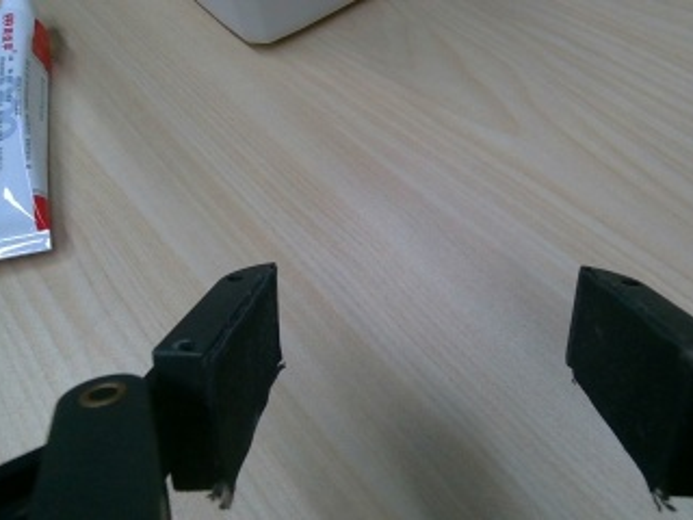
What's the range from the camera to the spot at pixel 29,356?
About 15.7 cm.
How far off is the spot at pixel 390,46 from whoever took this picture?
About 21.4 cm.
Along the optical axis, what's the offset from the spot at pixel 440,477 to the spot at pixel 284,345?
About 2.2 cm.
Range to the spot at pixel 548,176?
About 17.5 cm.
Range to the spot at pixel 373,380?
About 14.4 cm.
